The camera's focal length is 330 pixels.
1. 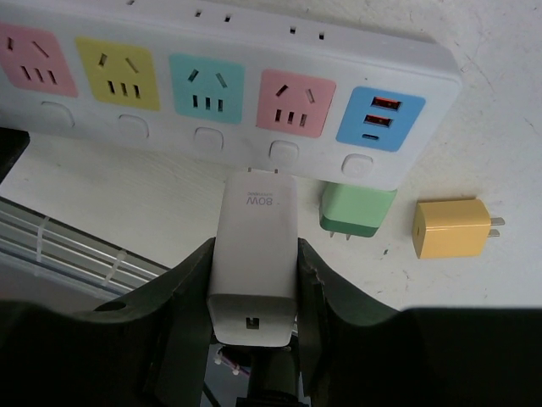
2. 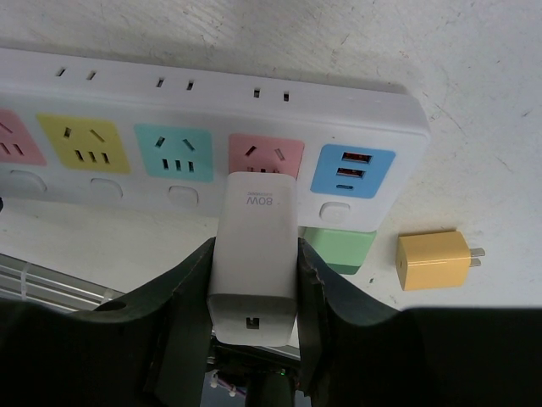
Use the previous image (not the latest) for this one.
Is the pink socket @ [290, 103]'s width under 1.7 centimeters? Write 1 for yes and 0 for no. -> 0
